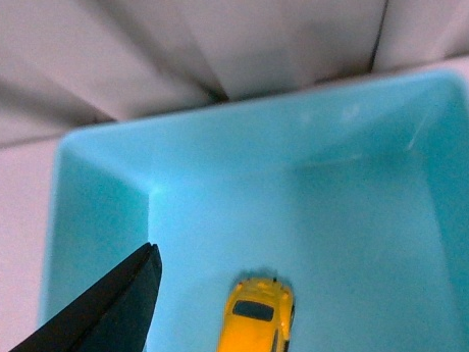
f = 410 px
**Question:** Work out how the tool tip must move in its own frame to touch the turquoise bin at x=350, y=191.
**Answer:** right: 44 millimeters, down: 105 millimeters, forward: 179 millimeters

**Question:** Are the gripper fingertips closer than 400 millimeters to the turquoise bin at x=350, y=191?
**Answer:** yes

